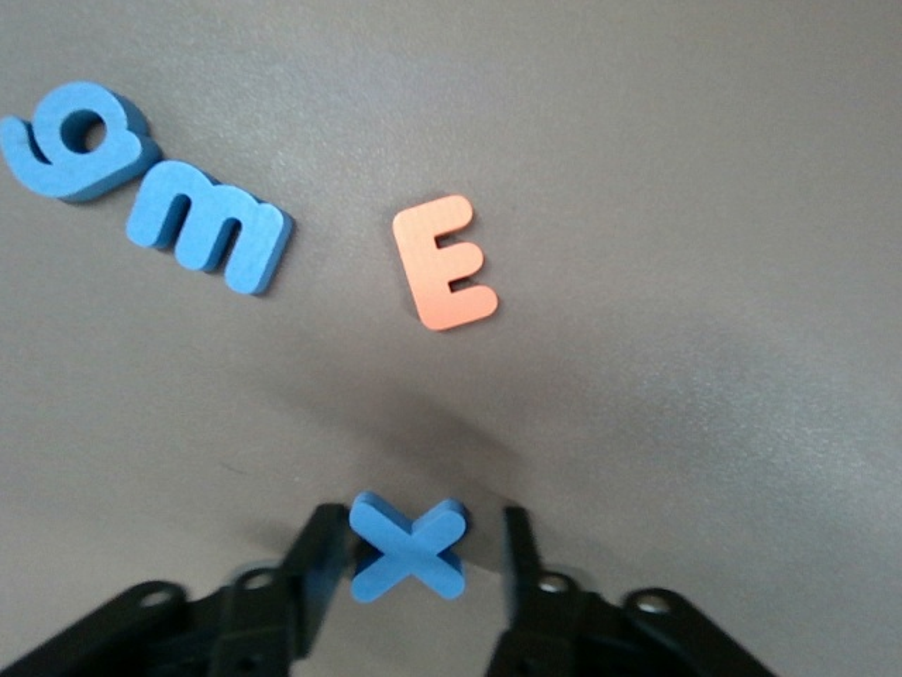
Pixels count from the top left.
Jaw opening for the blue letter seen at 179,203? 0.9 inches
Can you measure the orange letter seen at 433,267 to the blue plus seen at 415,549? 3.0 inches
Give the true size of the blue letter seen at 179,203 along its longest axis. 1.5 inches
